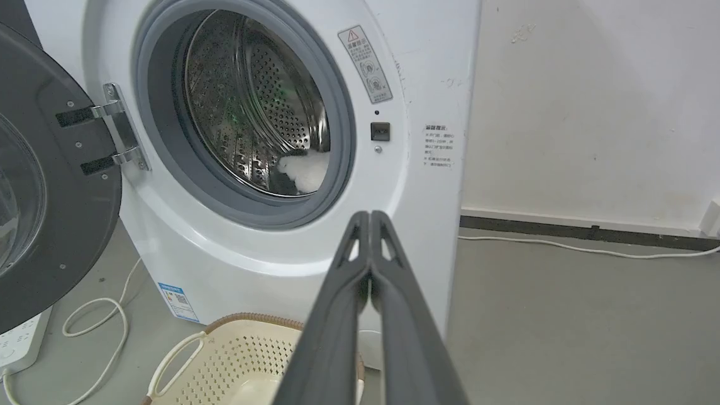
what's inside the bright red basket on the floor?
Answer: the basket is cream, not red, and looks empty
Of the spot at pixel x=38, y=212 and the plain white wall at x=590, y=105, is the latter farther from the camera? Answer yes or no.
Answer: Yes.
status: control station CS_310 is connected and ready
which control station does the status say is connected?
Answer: the connected control station is CS_310.
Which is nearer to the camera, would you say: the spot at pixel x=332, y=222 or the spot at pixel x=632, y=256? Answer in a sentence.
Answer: It looks like the spot at pixel x=332, y=222 is nearer.
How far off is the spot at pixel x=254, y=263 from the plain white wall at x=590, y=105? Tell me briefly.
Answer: Looks like 82.1 cm.
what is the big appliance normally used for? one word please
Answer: washing
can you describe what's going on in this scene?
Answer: a white front-loading washing machine stands on a grey floor with its round door swung open and something white and fluffy inside the drum. a cream plastic basket sits on the floor in front of it, and a dark gripper reaches in from the bottom of the view. there are white cables on the floor and a pale wall behind.
